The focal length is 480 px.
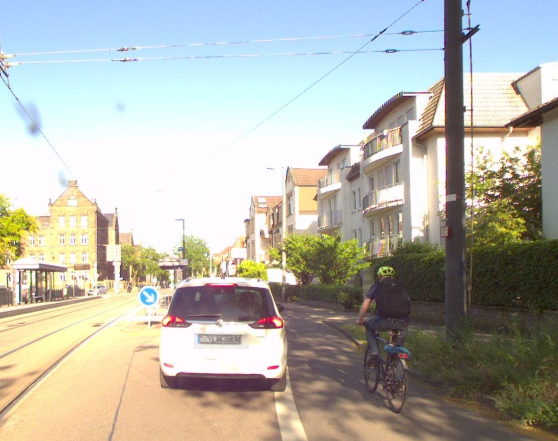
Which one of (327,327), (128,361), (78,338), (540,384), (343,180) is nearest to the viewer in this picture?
(540,384)

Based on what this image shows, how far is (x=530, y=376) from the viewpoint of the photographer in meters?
6.02

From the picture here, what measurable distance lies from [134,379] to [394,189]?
74.9 feet

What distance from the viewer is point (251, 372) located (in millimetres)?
6124

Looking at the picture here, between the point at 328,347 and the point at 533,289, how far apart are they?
186 inches

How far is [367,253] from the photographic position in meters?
29.2

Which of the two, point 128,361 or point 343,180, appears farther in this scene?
point 343,180

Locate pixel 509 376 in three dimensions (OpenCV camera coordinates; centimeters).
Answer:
(270, 188, 616)

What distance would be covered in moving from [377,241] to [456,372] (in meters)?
22.1

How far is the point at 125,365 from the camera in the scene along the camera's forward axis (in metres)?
8.39

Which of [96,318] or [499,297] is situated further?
[96,318]

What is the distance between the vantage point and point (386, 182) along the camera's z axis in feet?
97.6

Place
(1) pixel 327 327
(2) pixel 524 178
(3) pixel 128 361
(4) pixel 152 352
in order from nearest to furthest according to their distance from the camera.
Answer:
(3) pixel 128 361
(4) pixel 152 352
(1) pixel 327 327
(2) pixel 524 178

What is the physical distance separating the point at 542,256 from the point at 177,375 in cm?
894

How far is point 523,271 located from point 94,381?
9.94 m

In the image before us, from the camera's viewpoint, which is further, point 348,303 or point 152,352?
point 348,303

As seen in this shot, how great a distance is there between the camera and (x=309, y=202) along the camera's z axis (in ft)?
170

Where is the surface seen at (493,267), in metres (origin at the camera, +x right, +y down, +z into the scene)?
(5.28, 1.24, 13.31)

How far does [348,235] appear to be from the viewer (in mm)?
35895

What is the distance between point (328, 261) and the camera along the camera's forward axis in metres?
29.0

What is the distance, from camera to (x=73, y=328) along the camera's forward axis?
15512 mm

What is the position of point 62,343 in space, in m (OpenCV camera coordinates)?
(-5.74, 3.15, 11.56)

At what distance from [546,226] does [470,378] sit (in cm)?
1405
